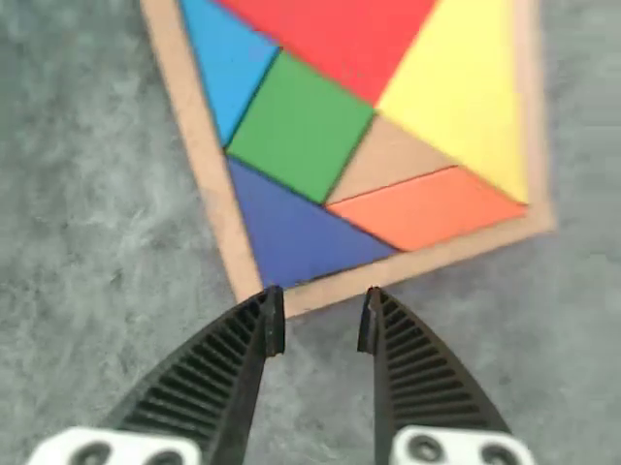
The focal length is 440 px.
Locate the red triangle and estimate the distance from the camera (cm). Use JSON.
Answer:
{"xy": [330, 39], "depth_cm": 14.0}

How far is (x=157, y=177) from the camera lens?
5.87 inches

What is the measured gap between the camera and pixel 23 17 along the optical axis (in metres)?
0.13

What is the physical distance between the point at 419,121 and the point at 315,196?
1.74 inches

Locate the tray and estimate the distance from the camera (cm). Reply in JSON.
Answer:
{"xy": [212, 165], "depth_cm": 14.3}

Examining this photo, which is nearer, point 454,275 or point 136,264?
point 136,264

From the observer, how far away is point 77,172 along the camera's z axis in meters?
0.14

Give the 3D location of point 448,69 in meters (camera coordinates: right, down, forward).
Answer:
(0.049, -0.054, 0.151)

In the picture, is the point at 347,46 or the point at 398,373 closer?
the point at 398,373

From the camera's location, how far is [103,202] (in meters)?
0.15

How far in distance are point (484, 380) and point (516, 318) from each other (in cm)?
3.0

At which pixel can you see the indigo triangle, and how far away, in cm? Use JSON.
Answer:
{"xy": [292, 232], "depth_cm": 15.4}

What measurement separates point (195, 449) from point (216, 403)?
1.3cm

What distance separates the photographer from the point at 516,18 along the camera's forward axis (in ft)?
0.50

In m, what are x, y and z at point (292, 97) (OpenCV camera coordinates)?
(-0.004, -0.042, 0.142)

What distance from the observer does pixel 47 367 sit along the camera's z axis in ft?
0.51

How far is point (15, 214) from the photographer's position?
14.3 centimetres

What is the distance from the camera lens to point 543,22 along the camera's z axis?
163 millimetres

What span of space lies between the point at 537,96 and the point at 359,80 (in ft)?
0.22

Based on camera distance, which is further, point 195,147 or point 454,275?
point 454,275
